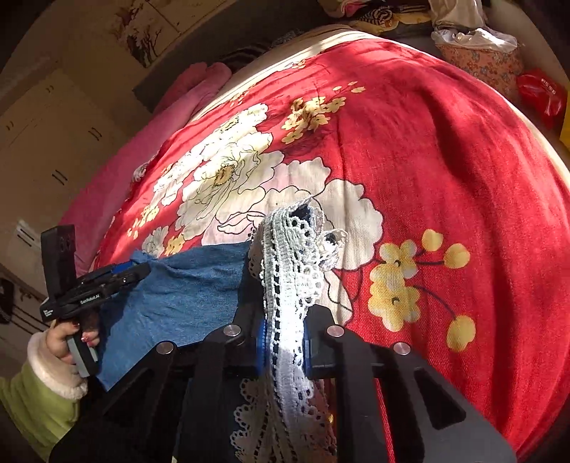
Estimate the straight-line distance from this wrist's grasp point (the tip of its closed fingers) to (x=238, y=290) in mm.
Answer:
31

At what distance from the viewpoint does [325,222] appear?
0.464ft

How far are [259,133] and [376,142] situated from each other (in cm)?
18.1

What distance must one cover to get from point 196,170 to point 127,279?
199 millimetres

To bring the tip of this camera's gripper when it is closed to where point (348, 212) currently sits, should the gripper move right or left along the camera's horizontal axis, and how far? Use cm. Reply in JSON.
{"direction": "right", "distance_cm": 4.1}

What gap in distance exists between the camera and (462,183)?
0.325 feet

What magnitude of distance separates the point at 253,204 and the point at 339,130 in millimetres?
101

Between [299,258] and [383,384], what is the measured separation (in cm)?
6.8

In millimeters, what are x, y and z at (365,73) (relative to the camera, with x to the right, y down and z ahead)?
(110, -213, 217)

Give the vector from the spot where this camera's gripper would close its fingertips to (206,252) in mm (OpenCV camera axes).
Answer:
(-61, -22, 36)

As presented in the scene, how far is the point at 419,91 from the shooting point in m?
0.143

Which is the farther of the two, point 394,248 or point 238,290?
point 238,290

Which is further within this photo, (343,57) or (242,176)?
(343,57)

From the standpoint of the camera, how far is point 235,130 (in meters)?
0.327

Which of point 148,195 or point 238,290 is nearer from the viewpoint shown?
point 238,290

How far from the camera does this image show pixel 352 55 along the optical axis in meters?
0.291

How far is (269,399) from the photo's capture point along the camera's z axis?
71mm

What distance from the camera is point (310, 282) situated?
0.100 meters

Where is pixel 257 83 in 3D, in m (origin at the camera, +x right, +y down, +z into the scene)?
(-0.067, -0.403, 0.481)

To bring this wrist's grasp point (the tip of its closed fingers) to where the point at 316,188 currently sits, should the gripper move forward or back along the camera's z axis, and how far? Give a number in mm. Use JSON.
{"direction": "forward", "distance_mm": 27}

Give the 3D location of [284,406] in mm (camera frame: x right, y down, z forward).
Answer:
(1, 67, 66)

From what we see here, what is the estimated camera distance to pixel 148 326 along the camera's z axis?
0.537 ft

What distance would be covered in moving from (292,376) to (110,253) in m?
0.566

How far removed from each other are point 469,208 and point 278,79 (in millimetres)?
471

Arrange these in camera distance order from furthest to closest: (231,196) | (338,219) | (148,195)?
(148,195)
(231,196)
(338,219)

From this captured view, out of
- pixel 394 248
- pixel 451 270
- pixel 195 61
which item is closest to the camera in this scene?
pixel 451 270

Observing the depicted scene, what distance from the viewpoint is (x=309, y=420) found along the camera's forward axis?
0.065 m
